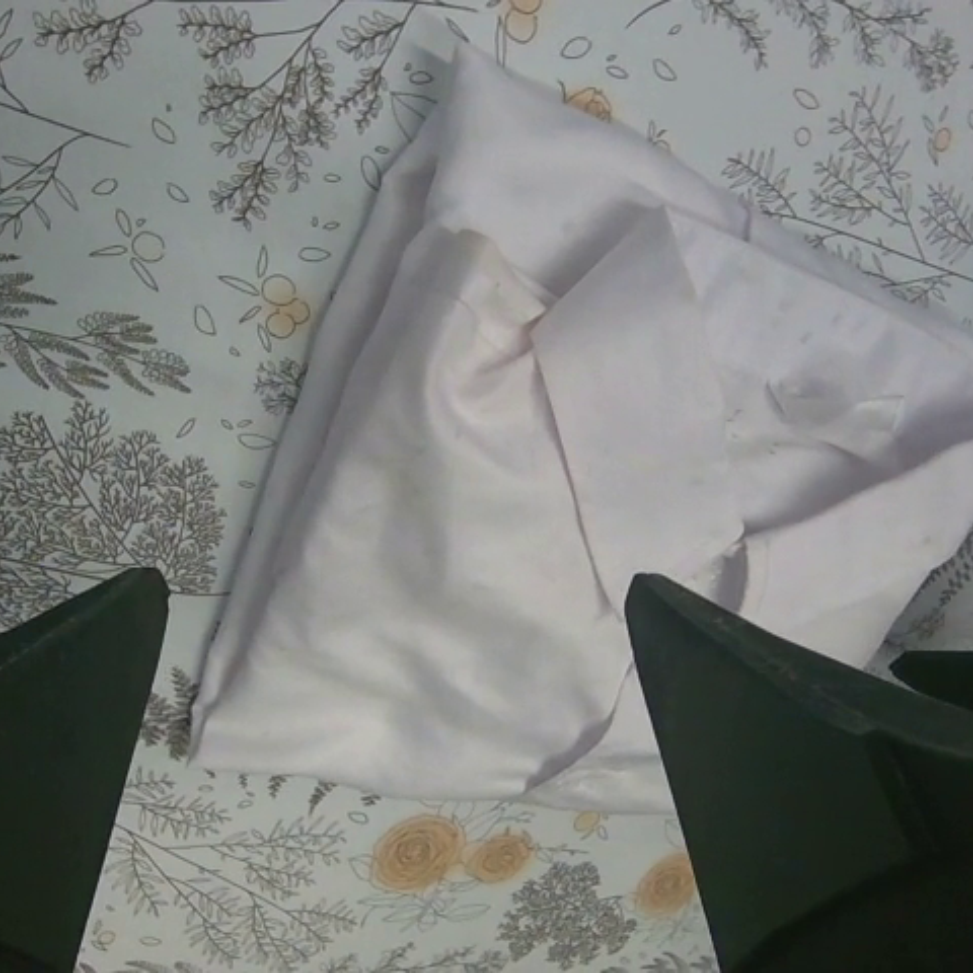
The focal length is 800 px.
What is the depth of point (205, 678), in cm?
25.9
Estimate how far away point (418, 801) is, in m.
0.32
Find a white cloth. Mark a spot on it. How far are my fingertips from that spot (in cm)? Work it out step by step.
Where the fingertips would meet: pixel (394, 590), depth ≈ 14.9 cm
White cloth: pixel (586, 380), depth ≈ 21.7 cm
Forward = object depth - fingertip depth = 21.7 - 14.9 = 6.8 cm
Right of the fingertips ≈ 5.2 cm
Down from the fingertips ≈ -4.9 cm
Total distance = sqrt(forward^2 + right^2 + down^2) = sqrt(6.8^2 + 5.2^2 + (-4.9)^2) = 9.9 cm
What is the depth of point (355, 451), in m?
0.22
